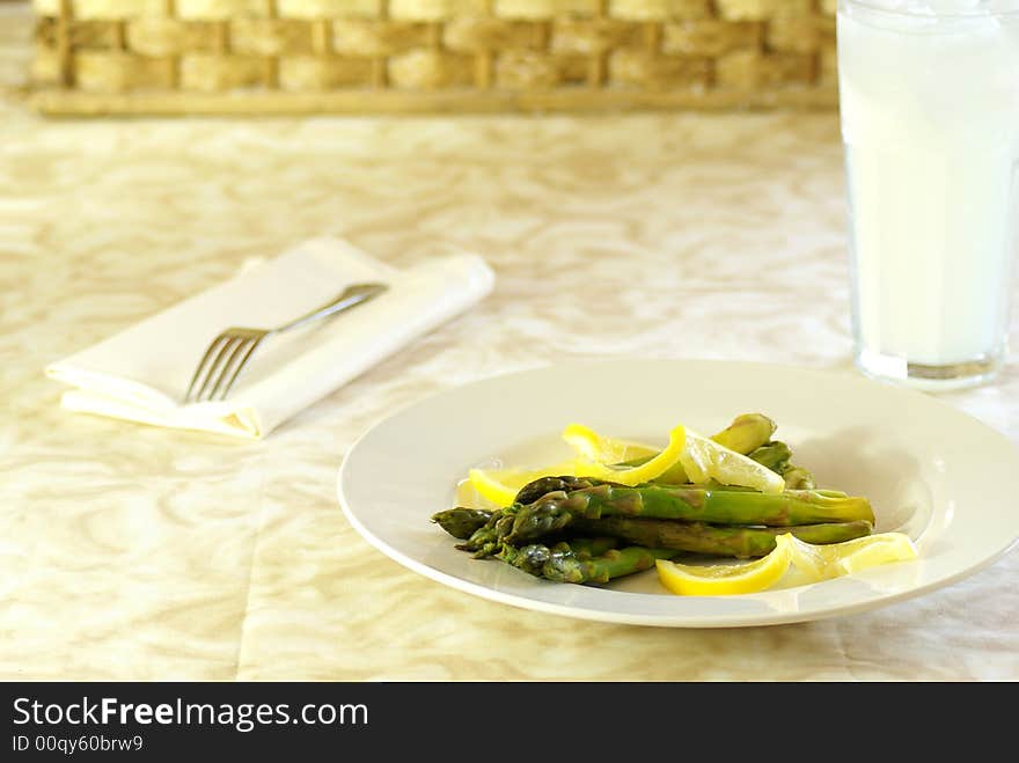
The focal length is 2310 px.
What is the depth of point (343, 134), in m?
1.50
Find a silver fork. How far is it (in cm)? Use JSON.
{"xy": [249, 339], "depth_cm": 107.7}
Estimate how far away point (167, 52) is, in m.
1.52
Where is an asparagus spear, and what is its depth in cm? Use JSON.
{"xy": [682, 507], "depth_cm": 88.5}
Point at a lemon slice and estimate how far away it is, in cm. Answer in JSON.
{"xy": [782, 563], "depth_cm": 85.8}
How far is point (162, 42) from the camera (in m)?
1.51
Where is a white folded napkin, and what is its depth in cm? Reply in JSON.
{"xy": [279, 360], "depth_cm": 109.1}
